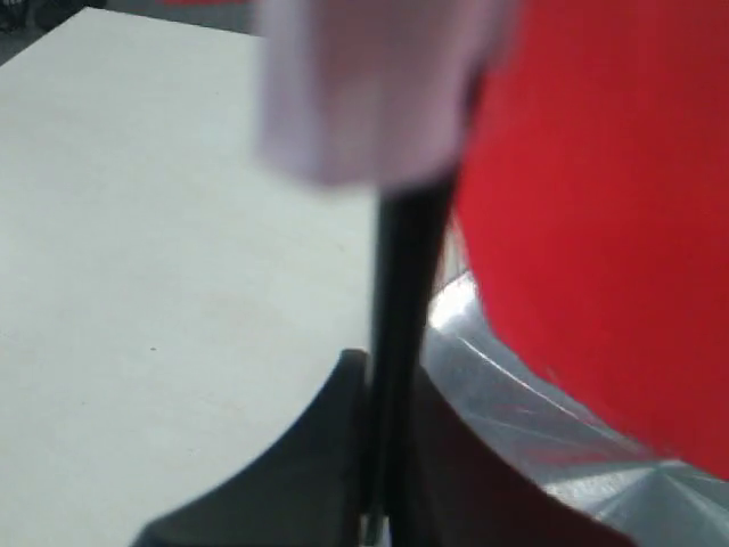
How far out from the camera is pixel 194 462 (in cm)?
29.0

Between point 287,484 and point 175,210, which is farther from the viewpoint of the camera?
point 175,210

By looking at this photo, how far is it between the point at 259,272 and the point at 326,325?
0.211 ft

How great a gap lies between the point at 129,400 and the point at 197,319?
2.30 inches

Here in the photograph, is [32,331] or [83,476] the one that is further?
[32,331]

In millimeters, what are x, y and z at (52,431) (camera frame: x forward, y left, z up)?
(317, 174, -101)

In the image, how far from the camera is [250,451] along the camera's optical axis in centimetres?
28.8

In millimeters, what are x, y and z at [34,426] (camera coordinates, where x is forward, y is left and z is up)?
(321, 186, -100)

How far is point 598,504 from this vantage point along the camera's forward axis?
24.1 cm

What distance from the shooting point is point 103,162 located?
47.0 centimetres

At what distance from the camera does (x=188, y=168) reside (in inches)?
17.47

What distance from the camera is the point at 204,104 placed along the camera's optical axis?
0.496 meters

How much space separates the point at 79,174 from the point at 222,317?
0.714ft

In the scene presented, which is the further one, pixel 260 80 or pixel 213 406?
pixel 260 80

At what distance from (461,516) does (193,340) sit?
30.2 cm

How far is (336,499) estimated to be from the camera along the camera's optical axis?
6.3 centimetres

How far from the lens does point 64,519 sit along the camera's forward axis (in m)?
0.284
